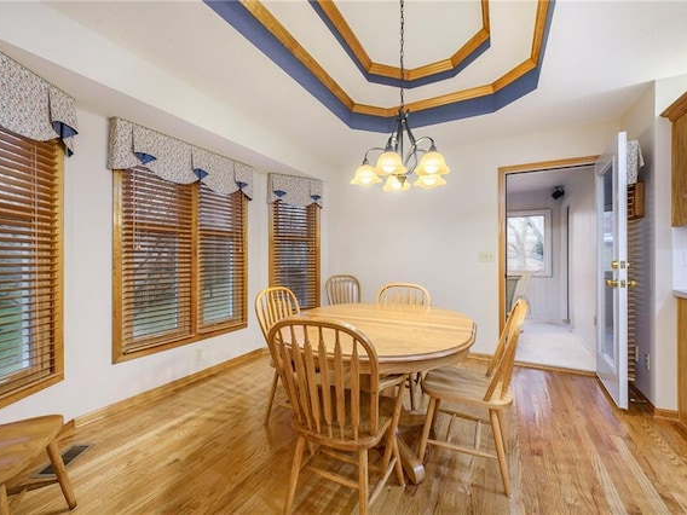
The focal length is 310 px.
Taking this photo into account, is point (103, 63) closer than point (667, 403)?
Yes

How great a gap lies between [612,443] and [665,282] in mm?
1148

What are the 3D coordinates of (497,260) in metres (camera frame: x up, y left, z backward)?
(-0.03, -1.63, -3.42)

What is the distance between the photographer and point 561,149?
3.17 meters

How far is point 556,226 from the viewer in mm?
5718

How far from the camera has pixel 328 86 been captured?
2578 mm

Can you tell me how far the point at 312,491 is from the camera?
150 centimetres

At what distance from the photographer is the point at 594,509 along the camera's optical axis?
56.3 inches

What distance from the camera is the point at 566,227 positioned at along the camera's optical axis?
548cm

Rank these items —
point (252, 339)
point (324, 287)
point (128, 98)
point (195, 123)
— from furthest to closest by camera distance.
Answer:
point (324, 287) → point (252, 339) → point (195, 123) → point (128, 98)

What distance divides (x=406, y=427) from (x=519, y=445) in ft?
2.14

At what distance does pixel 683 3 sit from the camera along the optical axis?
1.61 meters

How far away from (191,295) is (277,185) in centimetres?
159

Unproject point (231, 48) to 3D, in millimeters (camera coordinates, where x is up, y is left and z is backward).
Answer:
(1264, 683, -1862)

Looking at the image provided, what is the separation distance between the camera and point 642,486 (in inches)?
62.4

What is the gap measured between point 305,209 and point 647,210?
3.20 metres

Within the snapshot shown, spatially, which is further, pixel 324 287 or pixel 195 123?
pixel 324 287

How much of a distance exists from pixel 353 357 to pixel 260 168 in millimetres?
2853

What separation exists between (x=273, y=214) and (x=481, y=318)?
2644 millimetres

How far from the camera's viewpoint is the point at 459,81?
8.63ft

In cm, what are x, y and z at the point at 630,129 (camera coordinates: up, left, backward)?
(107, -239, -273)

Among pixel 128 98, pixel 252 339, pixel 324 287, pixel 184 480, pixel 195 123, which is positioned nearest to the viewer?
pixel 184 480

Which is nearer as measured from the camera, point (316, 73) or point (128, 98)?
point (128, 98)
